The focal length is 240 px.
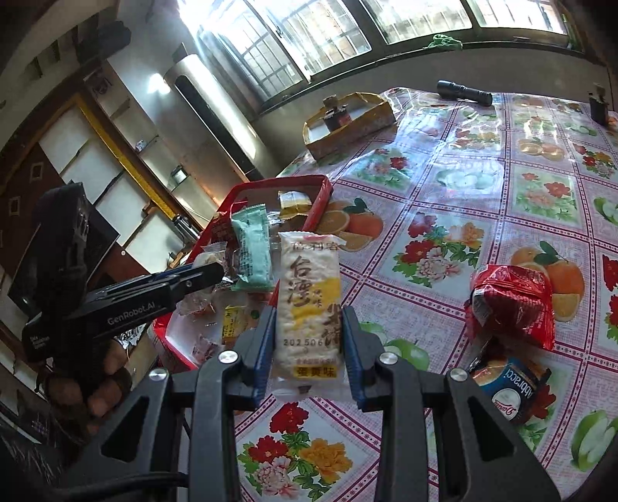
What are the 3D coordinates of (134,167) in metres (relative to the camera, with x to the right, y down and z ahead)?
(-1.444, -0.731, 1.520)

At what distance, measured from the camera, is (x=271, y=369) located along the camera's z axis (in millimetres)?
102

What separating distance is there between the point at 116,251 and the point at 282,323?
2.177 m

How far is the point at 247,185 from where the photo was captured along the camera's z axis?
1.328ft

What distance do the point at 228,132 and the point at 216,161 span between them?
0.372 m

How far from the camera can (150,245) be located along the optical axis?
71.23 inches

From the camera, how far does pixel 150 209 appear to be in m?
1.734

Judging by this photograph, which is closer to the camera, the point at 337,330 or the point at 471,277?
the point at 337,330

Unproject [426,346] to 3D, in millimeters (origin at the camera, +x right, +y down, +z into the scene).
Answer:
(97, 75, 164)

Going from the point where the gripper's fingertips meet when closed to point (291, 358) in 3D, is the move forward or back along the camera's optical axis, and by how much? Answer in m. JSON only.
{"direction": "back", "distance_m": 0.030}

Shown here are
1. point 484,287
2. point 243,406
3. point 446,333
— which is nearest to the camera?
point 243,406

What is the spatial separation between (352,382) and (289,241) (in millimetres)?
81

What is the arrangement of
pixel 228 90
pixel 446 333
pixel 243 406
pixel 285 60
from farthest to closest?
pixel 228 90, pixel 285 60, pixel 446 333, pixel 243 406

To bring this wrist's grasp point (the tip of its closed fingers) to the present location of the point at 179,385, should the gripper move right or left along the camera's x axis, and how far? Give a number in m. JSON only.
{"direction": "left", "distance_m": 0.044}

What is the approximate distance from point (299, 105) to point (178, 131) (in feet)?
3.579

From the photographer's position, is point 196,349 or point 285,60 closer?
point 196,349

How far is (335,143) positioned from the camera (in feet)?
1.336

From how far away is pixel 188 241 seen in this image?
1.964 m

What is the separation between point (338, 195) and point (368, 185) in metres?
0.046

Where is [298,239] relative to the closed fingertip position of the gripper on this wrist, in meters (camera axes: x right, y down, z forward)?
(-0.005, -0.045, 0.002)

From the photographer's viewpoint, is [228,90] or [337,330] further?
[228,90]

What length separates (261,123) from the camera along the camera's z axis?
1924 mm

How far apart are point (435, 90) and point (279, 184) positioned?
115.4 centimetres

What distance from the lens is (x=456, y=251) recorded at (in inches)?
8.00

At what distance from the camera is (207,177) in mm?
1970

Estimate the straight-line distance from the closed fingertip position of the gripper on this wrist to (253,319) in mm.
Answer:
134

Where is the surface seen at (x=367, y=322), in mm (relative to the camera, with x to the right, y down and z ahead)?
(57, 63, 210)
